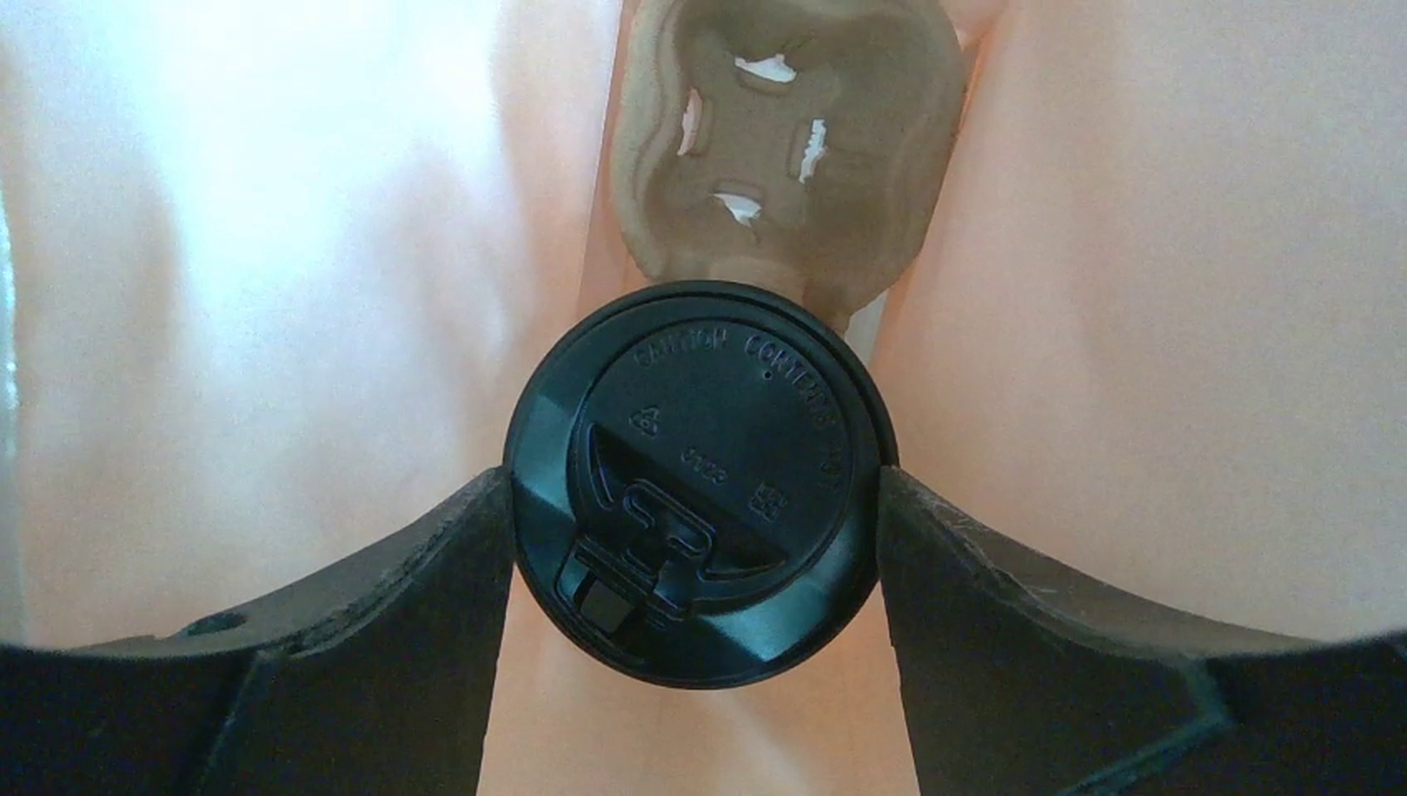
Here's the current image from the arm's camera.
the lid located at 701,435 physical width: 2.8 inches
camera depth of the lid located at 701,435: 5.4 inches
